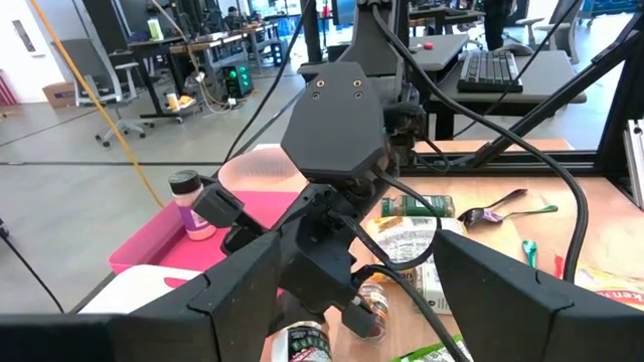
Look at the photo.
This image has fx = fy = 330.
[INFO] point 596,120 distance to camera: 239cm
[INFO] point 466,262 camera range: 9cm
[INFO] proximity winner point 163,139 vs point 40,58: point 163,139
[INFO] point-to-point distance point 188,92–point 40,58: 281cm
